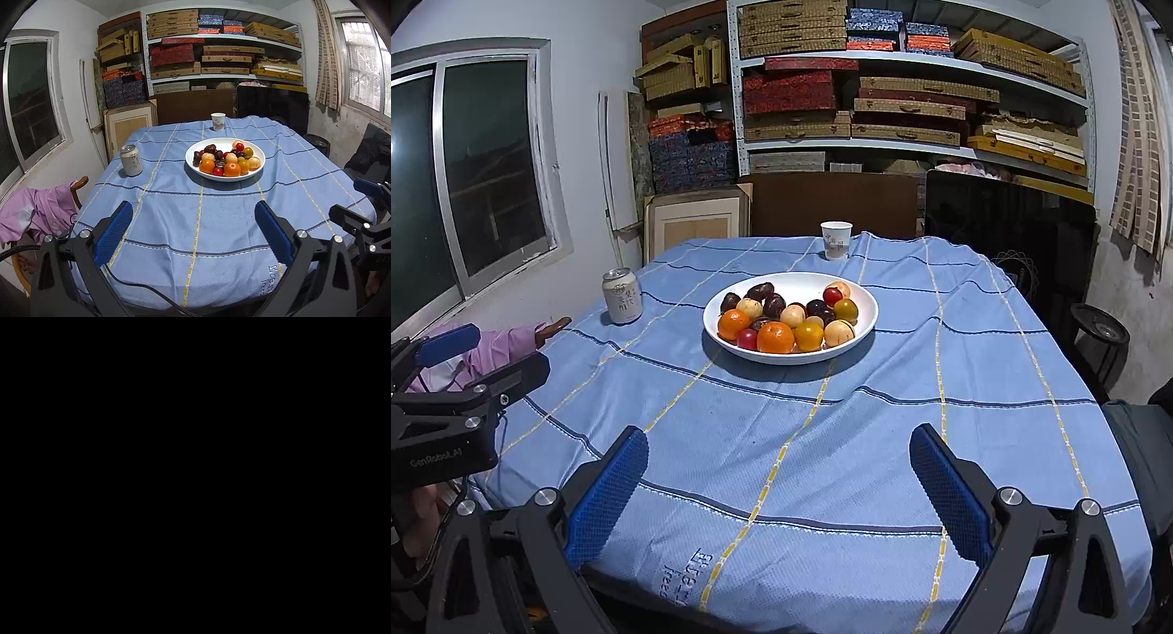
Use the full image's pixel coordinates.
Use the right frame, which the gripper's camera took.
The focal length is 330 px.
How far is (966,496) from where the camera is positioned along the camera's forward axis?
0.067m

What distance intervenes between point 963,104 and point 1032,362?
1.482 metres

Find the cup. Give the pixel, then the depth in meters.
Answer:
[836, 239], 0.728 meters

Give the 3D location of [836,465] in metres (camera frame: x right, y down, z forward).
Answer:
(0.050, 0.134, 0.273)

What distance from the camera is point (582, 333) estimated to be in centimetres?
51.2

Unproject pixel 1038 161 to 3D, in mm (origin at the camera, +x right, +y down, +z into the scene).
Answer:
(1220, -771, 1083)

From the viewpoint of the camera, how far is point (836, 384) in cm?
38.1

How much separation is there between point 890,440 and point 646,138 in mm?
2047

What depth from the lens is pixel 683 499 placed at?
0.792ft

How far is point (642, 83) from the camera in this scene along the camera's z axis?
4.892 ft

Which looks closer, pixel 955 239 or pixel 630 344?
pixel 630 344

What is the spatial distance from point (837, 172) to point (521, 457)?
1586 millimetres

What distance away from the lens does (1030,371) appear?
1.146 ft

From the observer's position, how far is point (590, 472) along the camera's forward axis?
0.251 ft

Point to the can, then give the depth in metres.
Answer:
(622, 296), 0.520 metres

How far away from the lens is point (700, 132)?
1701mm

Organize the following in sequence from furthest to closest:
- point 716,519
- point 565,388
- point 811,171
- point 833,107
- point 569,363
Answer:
point 811,171 > point 833,107 > point 569,363 > point 565,388 > point 716,519

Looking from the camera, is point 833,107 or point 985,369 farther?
point 833,107

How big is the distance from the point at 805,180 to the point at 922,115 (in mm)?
682
